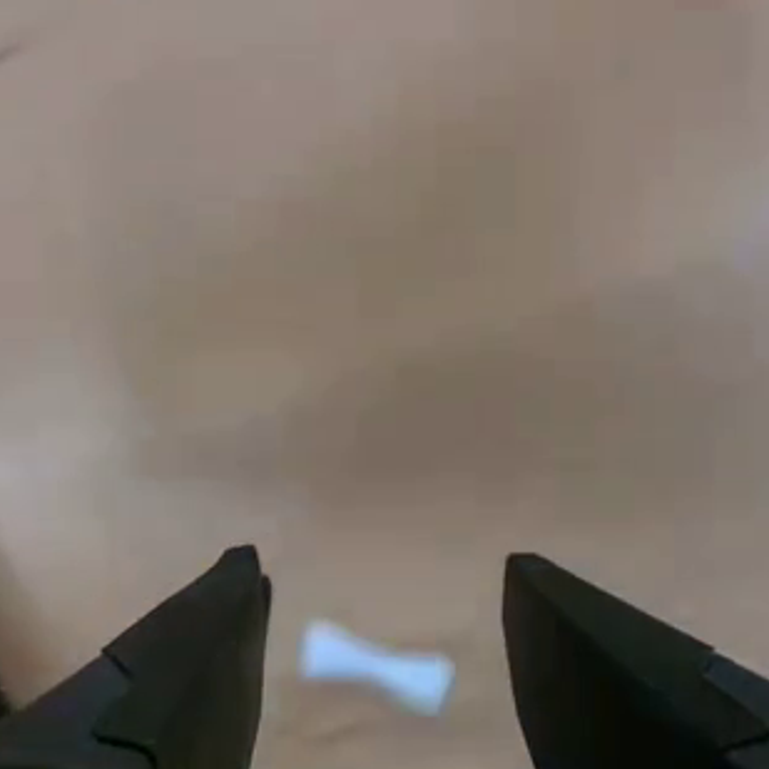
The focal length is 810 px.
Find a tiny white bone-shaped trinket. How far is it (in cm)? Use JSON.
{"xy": [379, 665], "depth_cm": 13.3}
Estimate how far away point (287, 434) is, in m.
0.122
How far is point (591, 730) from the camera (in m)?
0.078
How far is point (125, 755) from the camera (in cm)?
5.6
